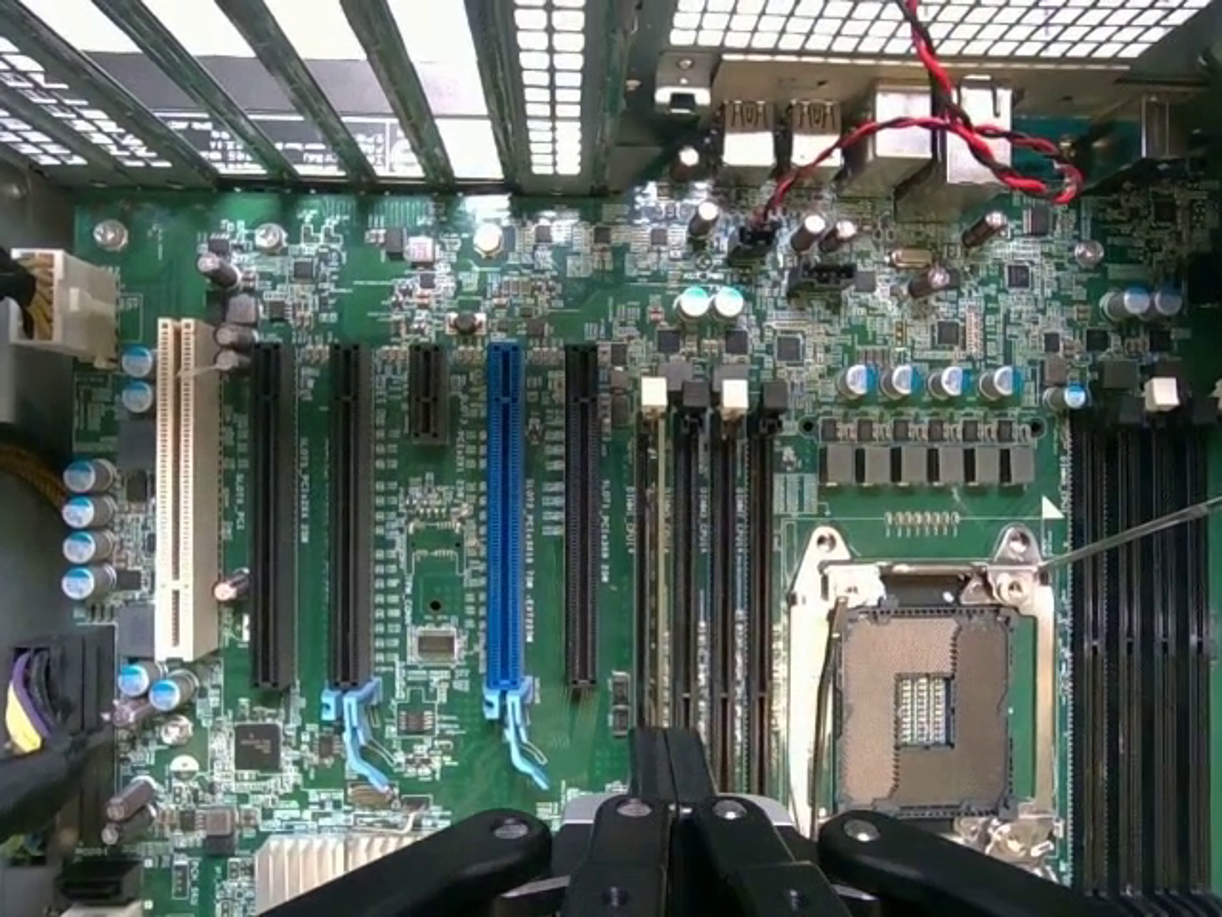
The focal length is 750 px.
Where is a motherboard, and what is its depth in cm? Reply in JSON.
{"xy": [506, 482], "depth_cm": 19.9}
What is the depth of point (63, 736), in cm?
15.6
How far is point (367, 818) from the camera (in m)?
0.202
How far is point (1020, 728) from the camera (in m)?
0.212
